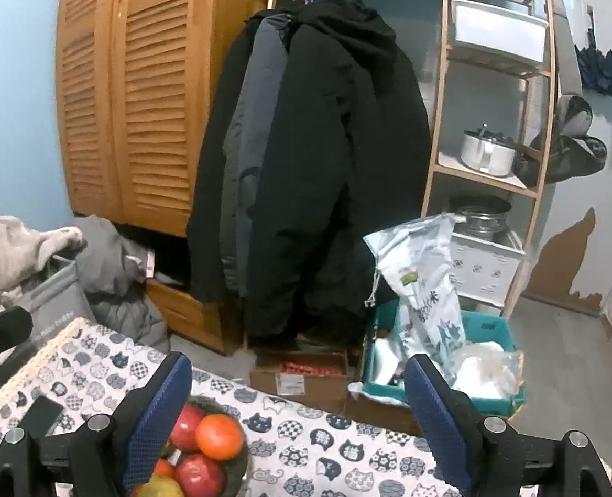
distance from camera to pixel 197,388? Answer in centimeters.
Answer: 49.5cm
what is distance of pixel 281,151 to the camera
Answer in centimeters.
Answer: 59.2cm
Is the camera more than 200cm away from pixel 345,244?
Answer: No
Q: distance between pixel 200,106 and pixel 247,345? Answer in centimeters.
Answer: 78.2cm
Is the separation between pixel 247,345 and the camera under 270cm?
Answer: Yes
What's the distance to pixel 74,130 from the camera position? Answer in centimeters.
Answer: 88.7cm
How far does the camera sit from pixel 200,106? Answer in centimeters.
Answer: 68.1cm
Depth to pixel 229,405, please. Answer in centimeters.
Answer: 47.5cm
